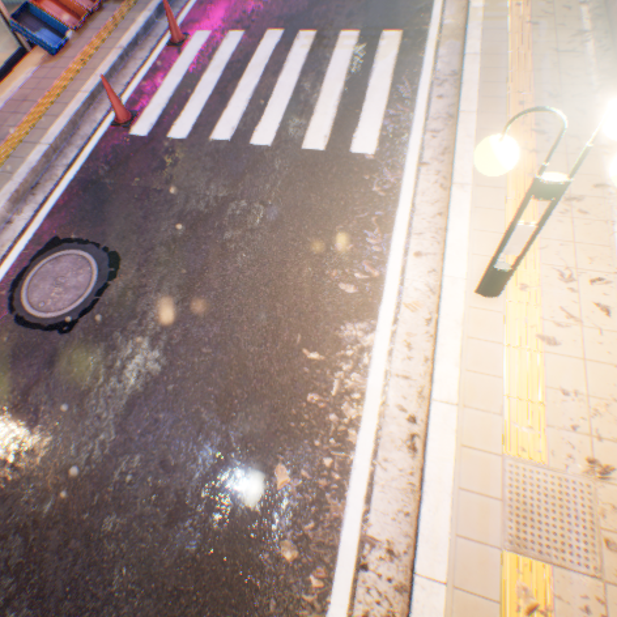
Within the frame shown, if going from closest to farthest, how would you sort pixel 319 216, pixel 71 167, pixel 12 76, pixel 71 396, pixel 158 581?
pixel 158 581, pixel 71 396, pixel 319 216, pixel 71 167, pixel 12 76

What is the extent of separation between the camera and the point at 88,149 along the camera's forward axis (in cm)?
648

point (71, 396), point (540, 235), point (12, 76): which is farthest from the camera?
point (12, 76)

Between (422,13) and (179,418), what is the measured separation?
8.05 m

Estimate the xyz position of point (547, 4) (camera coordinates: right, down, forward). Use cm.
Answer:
(390, -504, 691)

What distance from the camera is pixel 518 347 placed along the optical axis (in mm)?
4286

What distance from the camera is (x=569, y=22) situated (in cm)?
663

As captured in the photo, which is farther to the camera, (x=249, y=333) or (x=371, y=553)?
(x=249, y=333)

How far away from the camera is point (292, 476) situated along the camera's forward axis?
406 centimetres

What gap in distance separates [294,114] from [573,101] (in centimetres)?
384

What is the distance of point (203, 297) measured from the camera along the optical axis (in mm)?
5012

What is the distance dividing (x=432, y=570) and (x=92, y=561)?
2.92 meters

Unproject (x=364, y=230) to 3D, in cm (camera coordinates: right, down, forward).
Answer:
(68, -100, 531)

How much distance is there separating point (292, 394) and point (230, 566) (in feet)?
5.16

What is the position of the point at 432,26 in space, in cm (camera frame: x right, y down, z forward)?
(217, -502, 727)

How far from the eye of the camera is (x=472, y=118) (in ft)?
19.0

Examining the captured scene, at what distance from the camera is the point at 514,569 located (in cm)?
351

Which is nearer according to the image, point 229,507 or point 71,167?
point 229,507

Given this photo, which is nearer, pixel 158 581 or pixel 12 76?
pixel 158 581

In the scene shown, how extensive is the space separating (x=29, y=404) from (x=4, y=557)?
1.44 metres

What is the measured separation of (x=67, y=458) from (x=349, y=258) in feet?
12.4

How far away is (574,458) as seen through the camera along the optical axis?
383 centimetres

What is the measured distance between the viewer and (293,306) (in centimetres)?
488
